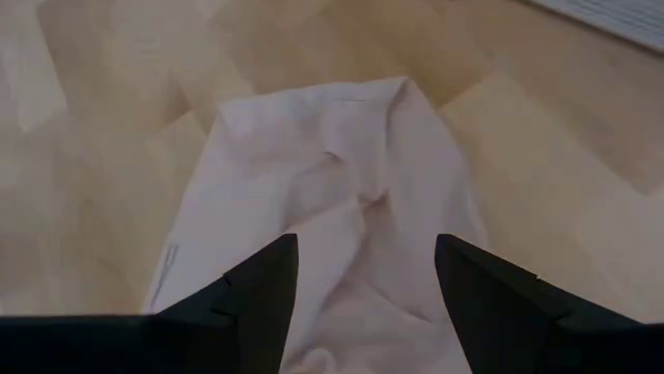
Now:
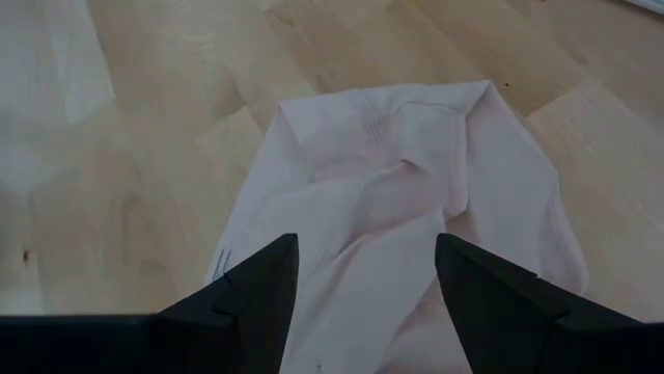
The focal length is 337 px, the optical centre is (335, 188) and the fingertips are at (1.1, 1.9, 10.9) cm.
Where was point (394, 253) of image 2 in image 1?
[320, 238]
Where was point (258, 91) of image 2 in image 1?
[202, 96]
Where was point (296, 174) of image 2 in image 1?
[234, 171]
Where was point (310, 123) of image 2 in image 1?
[247, 123]
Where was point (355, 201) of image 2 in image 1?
[285, 192]
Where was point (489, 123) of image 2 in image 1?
[406, 115]
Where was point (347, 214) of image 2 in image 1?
[279, 206]
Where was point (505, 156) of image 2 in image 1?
[420, 144]
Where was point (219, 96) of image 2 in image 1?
[166, 101]
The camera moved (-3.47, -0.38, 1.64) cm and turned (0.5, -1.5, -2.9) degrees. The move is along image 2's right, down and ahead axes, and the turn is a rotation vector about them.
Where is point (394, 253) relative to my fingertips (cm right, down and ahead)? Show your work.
In image 1: (320, 238)
Lens distortion: small
Corrected for the turn = (320, 238) rotated by (-0.5, 1.5, 2.9) degrees = (326, 240)
Parallax in x = 326 - 394 = -68 px
Pixels from centre = 326 - 335 = -9 px
Depth = (focal length * move right - pixels from centre * move ahead) / parallax = (337 * (-3.47) - (-9) * 1.64) / (-68) = (-1169.39 - (-14.76)) / (-68) = -1154.63 / (-68) = 17.0 cm
Right of the camera = (x - centre x) * depth / focal length = (394 - 335) * 17.0 / 337 = 3.0 cm
Down from the camera = (y - centre y) * depth / focal length = (253 - 188) * 17.0 / 337 = 3.3 cm
From the fingertips = (right, down, depth) - fingertips = (3.0, 3.3, 17.0) - (1.1, 1.9, 10.9) = (1.9, 1.4, 6.1) cm
Between the fingers? no
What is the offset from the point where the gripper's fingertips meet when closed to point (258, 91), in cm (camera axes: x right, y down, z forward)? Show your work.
In image 1: (202, 96)
Lens distortion: small
Corrected for the turn = (202, 96) rotated by (-0.5, 1.5, 2.9) degrees = (217, 94)
Parallax in x = 217 - 258 = -41 px
Pixels from centre = 217 - 335 = -118 px
Depth = (focal length * move right - pixels from centre * move ahead) / parallax = (337 * (-3.47) - (-118) * 1.64) / (-41) = (-1169.39 - (-193.52)) / (-41) = -975.87 / (-41) = 23.8 cm
Right of the camera = (x - centre x) * depth / focal length = (258 - 335) * 23.8 / 337 = -5.4 cm
Down from the camera = (y - centre y) * depth / focal length = (91 - 188) * 23.8 / 337 = -6.9 cm
From the fingertips = (right, down, depth) - fingertips = (-5.4, -6.9, 23.8) - (1.1, 1.9, 10.9) = (-6.5, -8.8, 12.9) cm
Between the fingers? no
